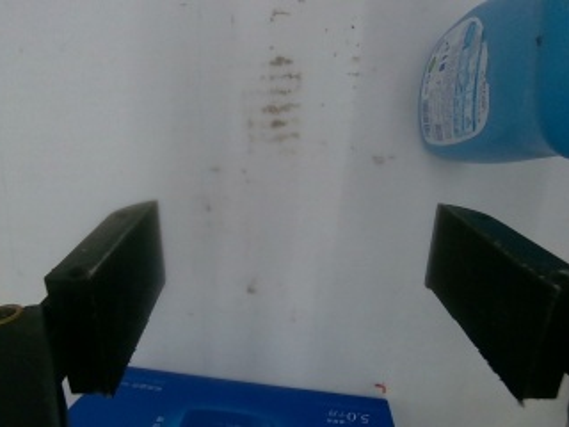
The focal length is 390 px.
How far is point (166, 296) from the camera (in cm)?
33.0
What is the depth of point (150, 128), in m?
0.31
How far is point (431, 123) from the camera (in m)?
0.25
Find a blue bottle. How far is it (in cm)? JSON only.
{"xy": [528, 86], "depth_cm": 13.4}
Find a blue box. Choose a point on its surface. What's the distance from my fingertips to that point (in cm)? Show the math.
Where the fingertips would meet: pixel (291, 239), depth ≈ 11.4 cm
Blue box: pixel (162, 399), depth ≈ 30.5 cm
Forward = object depth - fingertip depth = 30.5 - 11.4 = 19.1 cm
Right of the fingertips ≈ -8.5 cm
Down from the fingertips ≈ 14.0 cm
Total distance = sqrt(forward^2 + right^2 + down^2) = sqrt(19.1^2 + (-8.5)^2 + 14.0^2) = 25.2 cm
